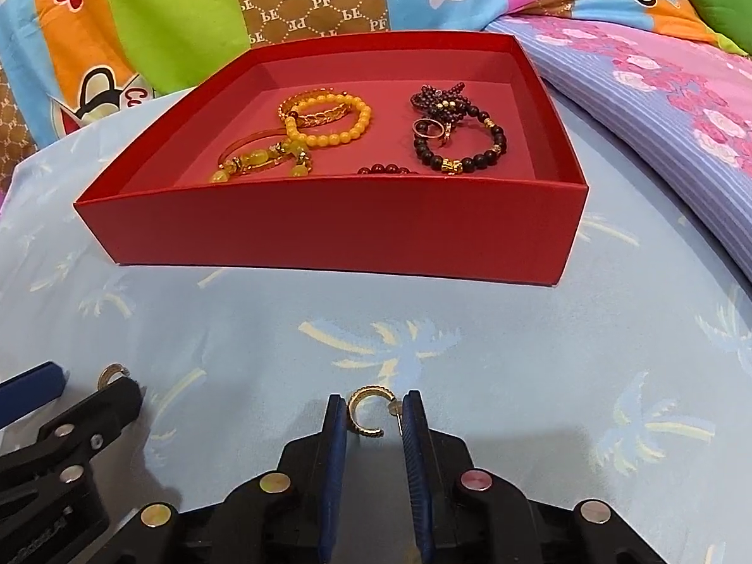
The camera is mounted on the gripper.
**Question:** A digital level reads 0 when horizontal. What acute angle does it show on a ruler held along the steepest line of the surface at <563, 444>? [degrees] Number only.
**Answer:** 0

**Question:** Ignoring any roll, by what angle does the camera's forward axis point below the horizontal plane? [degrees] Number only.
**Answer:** 48

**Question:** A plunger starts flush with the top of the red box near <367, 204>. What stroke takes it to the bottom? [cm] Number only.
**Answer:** 4.9

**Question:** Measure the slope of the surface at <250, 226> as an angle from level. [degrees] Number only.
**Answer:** 88

